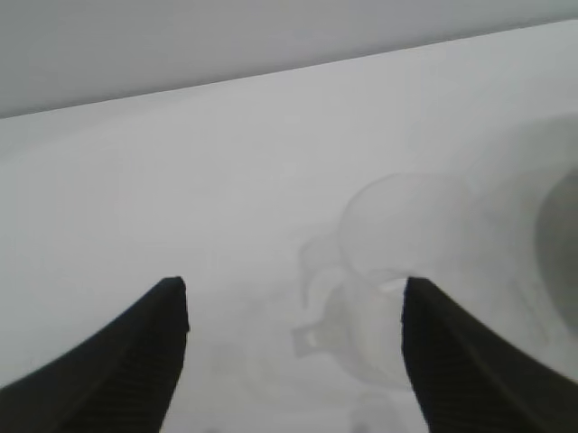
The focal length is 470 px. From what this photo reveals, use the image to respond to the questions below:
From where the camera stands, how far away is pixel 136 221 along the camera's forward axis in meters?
0.314

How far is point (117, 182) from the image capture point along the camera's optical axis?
1.132 feet

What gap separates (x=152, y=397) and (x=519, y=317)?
0.203 metres

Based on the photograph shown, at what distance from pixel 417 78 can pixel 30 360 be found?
35.8 centimetres

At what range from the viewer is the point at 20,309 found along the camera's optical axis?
0.269 m

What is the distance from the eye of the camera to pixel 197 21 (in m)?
0.414

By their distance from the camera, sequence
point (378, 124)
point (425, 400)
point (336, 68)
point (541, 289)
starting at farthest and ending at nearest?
point (336, 68) > point (378, 124) > point (541, 289) > point (425, 400)

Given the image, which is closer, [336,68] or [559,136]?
[559,136]

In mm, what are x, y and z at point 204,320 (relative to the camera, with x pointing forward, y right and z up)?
(253, -49, -63)

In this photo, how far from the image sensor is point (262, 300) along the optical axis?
0.260m

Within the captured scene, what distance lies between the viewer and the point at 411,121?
371mm

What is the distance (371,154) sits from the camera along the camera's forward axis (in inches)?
13.59

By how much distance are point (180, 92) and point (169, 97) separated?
1.2 centimetres

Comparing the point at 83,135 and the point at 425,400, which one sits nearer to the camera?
the point at 425,400

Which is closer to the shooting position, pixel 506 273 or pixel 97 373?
pixel 97 373

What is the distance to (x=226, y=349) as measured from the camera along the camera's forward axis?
0.240 metres

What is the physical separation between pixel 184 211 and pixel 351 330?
14.2 cm

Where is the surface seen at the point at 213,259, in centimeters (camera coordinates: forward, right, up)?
(28.5, -4.9, -3.3)

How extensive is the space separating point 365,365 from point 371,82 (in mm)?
271

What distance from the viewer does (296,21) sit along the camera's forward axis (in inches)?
16.92

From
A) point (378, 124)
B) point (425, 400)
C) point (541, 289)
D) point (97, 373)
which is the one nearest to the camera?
point (97, 373)

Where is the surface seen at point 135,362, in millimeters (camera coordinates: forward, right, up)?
(88, -30, -29)

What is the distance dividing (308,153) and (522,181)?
148 millimetres
